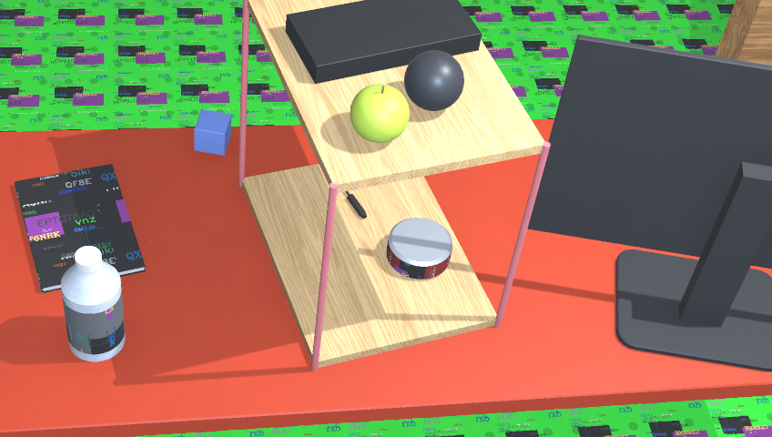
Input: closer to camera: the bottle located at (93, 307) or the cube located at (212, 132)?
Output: Going with the bottle.
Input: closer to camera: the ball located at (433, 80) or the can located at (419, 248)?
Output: Going with the ball.
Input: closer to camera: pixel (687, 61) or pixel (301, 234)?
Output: Going with pixel (687, 61).
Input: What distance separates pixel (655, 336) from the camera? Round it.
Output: 1.6 m from the camera.
